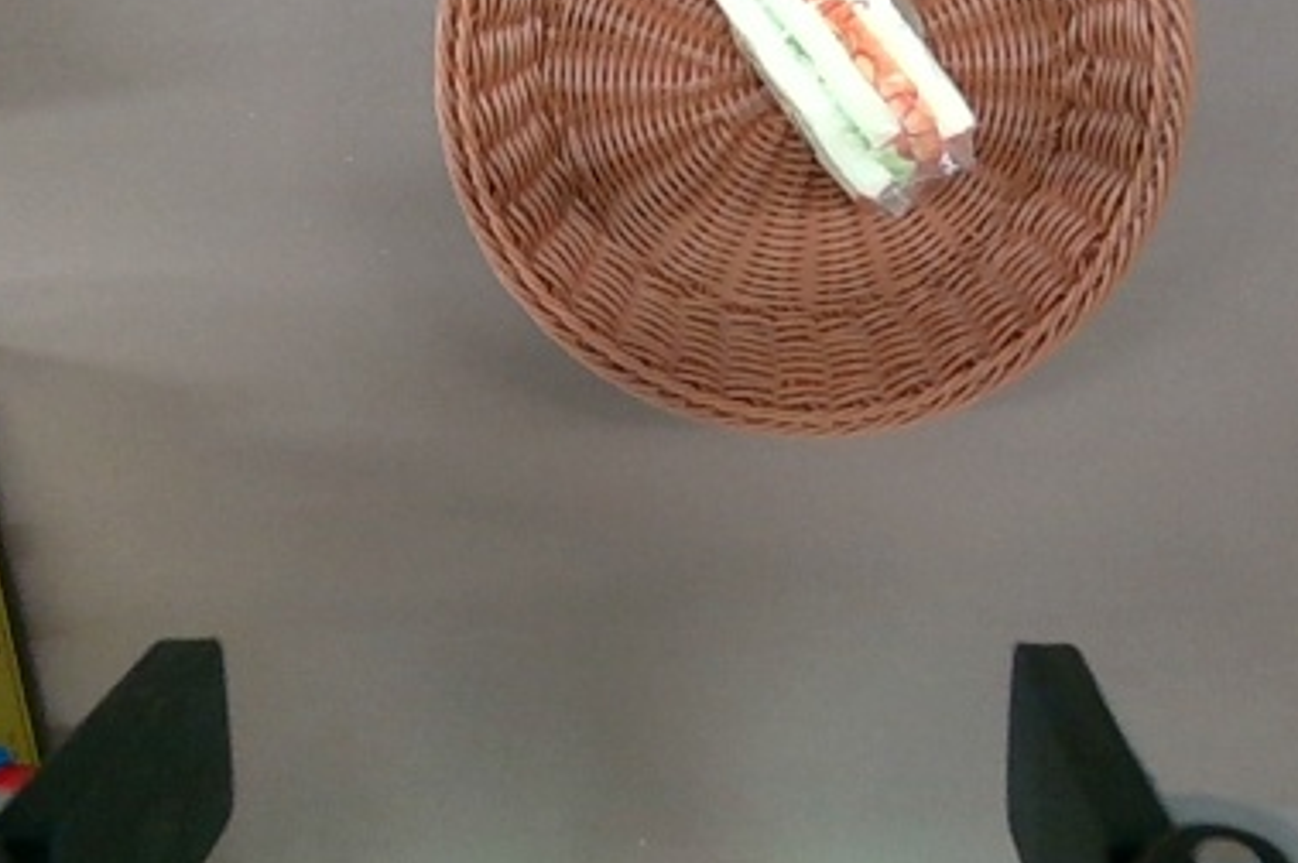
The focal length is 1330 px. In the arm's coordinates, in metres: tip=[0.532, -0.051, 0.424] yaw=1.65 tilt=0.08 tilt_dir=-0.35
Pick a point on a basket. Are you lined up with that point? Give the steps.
Basket: at (618, 186)
Where the gripper would land: (727, 128)
Gap right in the picture ≈ -0.047 m
Gap up in the picture ≈ -0.025 m
Picture right, in the arm's axes = (cos(yaw), sin(yaw)) = (cos(1.65), sin(1.65)) = (-0.079, 0.997)
Picture up, in the arm's axes = (-sin(yaw), cos(yaw)) = (-0.997, -0.079)
Move = gap right * picture right + gap up * picture up = -0.047 * (-0.079, 0.997) + (-0.025) * (-0.997, -0.079) = (0.029, -0.045) m
Target = tip + move = (0.532, -0.051) + (0.029, -0.045) = (0.561, -0.096) m
Length of the move = sqrt(0.029^2 + (-0.045)^2) = 0.054 m
Lined up (within 0.02 m)? 0.054 >= 0.02, so no
